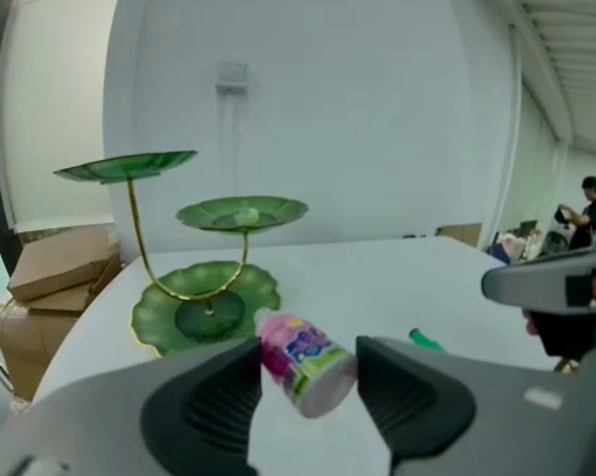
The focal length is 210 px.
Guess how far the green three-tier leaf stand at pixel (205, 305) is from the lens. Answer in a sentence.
The image puts the green three-tier leaf stand at pixel (205, 305) at a depth of 33.2 centimeters.
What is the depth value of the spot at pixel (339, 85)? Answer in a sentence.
The range from the camera to the spot at pixel (339, 85) is 58.6 centimeters.
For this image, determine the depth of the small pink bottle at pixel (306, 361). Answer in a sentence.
Measured from the camera, the small pink bottle at pixel (306, 361) is 8.3 centimeters away.
